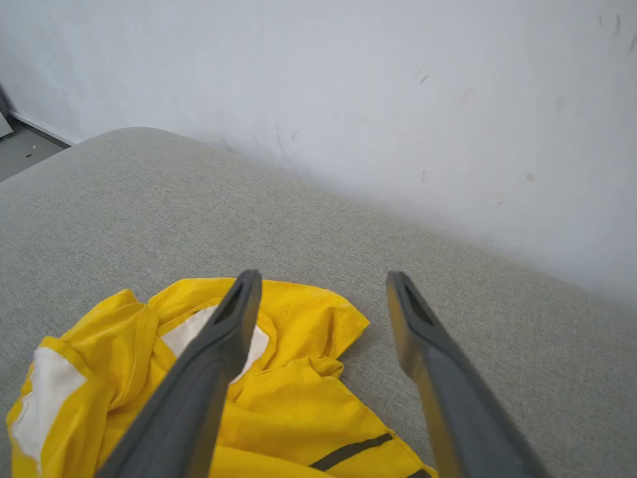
Next: the spot at pixel <241, 75> or the spot at pixel <82, 409>, which is closer to the camera?
Answer: The spot at pixel <82, 409>.
Estimate, in the real 3D scene, the distance from the spot at pixel <352, 23> to the spot at pixel <82, 409>. A rough figure will do. Write numbers in words.
Answer: Forty-four centimetres.
How much further away from here is the spot at pixel <427, 136> than the spot at pixel <283, 453>? A rough figure will do. Write numbers in words.
Answer: Twenty-two centimetres.
Camera-to-spot at pixel <474, 137> range? A rough figure will do. Write numbers in words.
Answer: Thirty-eight centimetres.
From the spot at pixel <424, 82>, how far is the spot at pixel <474, 137>? A rough figure will do. Write numbers in words.
Answer: Nine centimetres.
Estimate depth: the spot at pixel <424, 82>. A rough figure will do. Write numbers in words.
Answer: Thirty-eight centimetres.
